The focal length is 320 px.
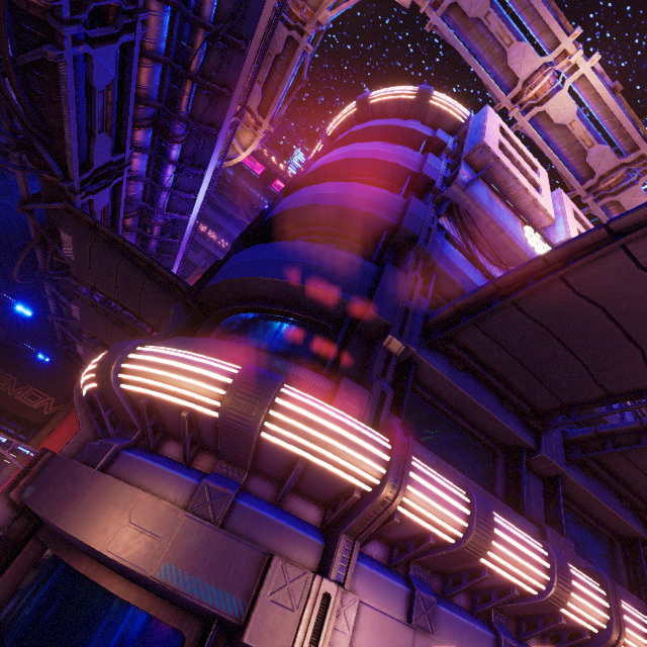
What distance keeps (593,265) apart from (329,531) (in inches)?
217

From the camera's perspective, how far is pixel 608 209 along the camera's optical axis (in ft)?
47.5

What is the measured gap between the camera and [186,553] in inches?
140

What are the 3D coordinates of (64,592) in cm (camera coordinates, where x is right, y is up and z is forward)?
(-319, -331, 398)

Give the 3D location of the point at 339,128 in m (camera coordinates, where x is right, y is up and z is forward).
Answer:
(0.68, 8.47, 14.08)

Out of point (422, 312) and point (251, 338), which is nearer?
point (251, 338)

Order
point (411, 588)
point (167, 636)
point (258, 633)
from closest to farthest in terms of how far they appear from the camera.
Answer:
point (258, 633), point (167, 636), point (411, 588)

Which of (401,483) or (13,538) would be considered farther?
(13,538)

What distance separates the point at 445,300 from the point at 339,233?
3463mm

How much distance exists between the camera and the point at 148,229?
52.8 ft

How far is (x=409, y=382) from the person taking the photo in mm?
6336

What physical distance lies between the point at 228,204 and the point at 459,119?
39582mm

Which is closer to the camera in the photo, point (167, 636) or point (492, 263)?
point (167, 636)

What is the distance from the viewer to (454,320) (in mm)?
6578

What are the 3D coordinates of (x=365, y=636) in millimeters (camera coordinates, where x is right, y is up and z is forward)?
(514, -3837, 3967)

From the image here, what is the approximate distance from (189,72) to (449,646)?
48.2 feet

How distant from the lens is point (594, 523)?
8.62 m

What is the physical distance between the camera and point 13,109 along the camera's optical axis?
8.45 meters

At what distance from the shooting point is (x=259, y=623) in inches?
129

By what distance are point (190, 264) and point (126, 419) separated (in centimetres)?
3821

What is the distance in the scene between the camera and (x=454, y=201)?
893cm

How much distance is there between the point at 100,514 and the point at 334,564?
2.82 metres

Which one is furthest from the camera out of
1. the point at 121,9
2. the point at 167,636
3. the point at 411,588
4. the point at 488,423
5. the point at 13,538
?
the point at 121,9
